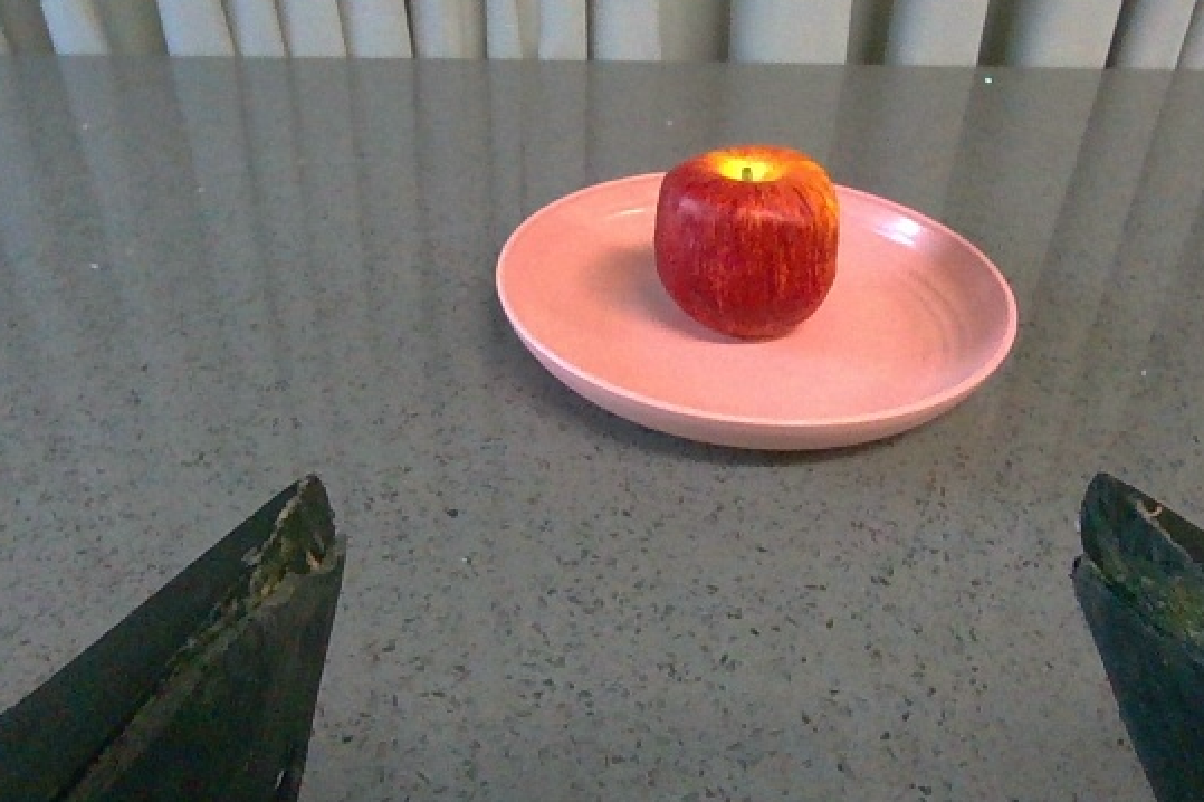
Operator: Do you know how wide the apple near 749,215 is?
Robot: 0.066 m
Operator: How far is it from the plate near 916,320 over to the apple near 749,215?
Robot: 0.094 m
